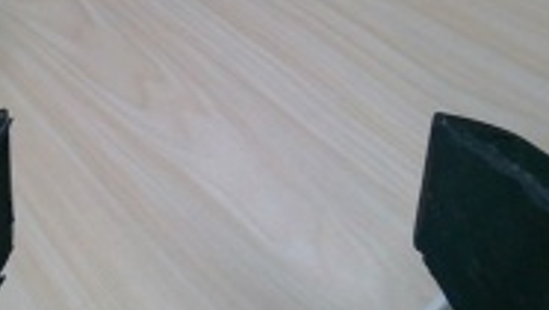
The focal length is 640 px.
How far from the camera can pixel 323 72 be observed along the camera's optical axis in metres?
0.376

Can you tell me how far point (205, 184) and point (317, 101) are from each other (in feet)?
0.262

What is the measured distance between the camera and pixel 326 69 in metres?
0.376

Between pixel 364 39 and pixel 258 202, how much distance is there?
128 mm

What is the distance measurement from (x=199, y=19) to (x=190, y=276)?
178 mm

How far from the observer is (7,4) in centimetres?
42.5

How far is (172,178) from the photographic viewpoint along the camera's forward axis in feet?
1.099

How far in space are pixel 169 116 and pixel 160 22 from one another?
81 mm

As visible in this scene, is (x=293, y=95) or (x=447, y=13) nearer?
(x=293, y=95)

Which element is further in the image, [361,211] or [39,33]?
[39,33]

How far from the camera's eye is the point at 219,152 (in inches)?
13.57

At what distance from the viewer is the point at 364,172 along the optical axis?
0.334 meters

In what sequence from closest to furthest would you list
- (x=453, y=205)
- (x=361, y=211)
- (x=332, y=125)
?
(x=453, y=205) → (x=361, y=211) → (x=332, y=125)

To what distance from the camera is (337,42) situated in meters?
0.389

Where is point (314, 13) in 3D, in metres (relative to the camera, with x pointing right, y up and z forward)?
(0.024, 0.089, 0.405)

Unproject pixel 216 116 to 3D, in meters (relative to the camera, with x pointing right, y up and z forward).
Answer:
(-0.033, 0.022, 0.358)

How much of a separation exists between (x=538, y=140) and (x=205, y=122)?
0.167 meters

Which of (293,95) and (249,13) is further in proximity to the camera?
(249,13)

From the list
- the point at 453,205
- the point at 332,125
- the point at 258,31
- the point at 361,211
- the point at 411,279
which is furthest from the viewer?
the point at 258,31

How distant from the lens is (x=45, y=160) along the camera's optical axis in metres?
0.344

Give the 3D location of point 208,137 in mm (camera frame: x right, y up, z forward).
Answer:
(-37, 10, 350)

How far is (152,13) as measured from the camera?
412 mm

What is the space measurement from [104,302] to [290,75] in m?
0.165
